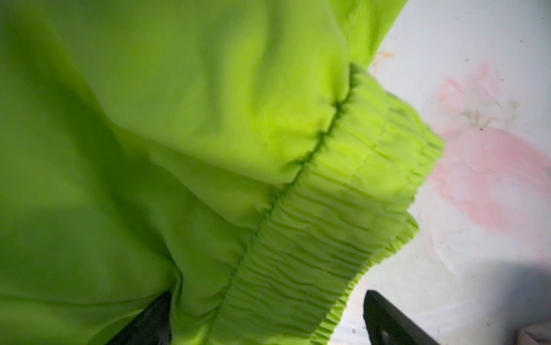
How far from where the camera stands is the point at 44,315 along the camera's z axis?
0.086 m

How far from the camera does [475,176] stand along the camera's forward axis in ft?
0.494

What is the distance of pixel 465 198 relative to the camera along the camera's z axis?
0.488 feet

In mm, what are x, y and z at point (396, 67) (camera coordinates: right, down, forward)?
(88, -77, 133)

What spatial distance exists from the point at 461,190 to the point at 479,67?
8.9 centimetres

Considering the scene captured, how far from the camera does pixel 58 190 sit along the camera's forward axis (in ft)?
0.285

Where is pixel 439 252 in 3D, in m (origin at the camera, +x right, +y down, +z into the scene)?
(0.129, 0.045, 0.145)

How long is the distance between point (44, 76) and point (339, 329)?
0.676ft

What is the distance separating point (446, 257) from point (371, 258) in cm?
11.4

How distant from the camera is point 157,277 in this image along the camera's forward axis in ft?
0.308

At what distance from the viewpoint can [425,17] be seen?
13.7 centimetres

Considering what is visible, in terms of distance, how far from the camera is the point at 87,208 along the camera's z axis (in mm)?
90

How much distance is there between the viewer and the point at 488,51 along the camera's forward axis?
0.150 metres

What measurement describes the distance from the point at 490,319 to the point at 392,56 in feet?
0.690

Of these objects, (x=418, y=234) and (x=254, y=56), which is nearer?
(x=254, y=56)

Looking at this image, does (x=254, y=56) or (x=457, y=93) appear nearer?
(x=254, y=56)

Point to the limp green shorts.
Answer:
(208, 120)

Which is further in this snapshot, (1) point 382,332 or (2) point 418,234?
(2) point 418,234
